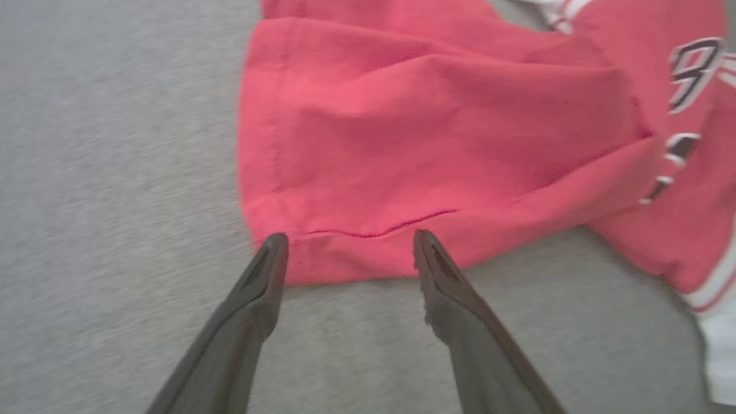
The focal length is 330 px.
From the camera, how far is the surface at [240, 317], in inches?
2.8 inches.
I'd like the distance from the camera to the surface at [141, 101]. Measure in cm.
15.3 centimetres.
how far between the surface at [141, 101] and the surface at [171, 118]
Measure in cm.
2.0 centimetres.
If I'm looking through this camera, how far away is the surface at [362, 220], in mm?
141 millimetres.
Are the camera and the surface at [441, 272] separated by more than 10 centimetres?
No.
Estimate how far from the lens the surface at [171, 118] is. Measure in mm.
151 millimetres.
